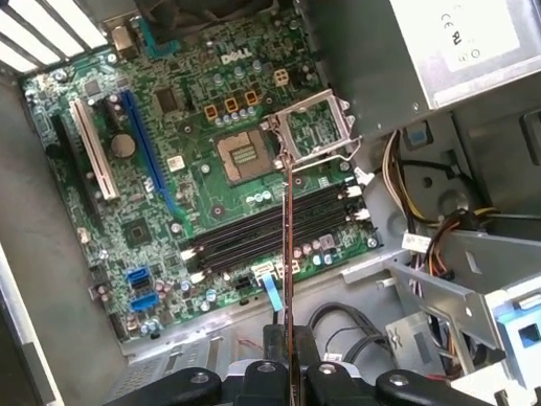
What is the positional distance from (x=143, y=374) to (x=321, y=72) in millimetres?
297

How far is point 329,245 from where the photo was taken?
0.359m

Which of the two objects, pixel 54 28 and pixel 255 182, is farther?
pixel 255 182

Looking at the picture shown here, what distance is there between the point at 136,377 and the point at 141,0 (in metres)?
0.269

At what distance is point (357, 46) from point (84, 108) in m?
0.224

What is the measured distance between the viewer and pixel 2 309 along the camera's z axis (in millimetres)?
198

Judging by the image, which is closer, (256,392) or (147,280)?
(256,392)

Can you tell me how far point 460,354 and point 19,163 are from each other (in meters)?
0.347

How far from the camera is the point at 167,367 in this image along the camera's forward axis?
313 mm

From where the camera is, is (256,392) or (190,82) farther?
(190,82)

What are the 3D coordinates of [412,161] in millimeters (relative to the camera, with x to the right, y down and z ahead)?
(129, -37, 378)

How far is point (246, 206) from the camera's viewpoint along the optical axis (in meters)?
0.361

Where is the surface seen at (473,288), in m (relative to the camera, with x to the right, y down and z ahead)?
(0.163, 0.068, 0.332)

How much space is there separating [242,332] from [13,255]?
20.3cm

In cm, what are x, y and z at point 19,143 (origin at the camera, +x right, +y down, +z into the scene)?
(-19.6, -4.6, 31.5)

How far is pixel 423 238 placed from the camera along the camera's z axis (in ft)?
1.134

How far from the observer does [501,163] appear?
33.9cm

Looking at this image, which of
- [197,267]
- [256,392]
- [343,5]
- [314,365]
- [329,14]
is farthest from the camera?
[197,267]

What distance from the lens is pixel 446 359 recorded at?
0.333 meters

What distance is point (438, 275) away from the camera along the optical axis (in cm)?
35.2

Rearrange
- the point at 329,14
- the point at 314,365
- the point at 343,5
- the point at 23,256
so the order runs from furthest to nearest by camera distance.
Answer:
1. the point at 329,14
2. the point at 343,5
3. the point at 23,256
4. the point at 314,365

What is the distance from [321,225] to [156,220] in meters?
0.143

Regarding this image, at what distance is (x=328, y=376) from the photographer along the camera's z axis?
114mm
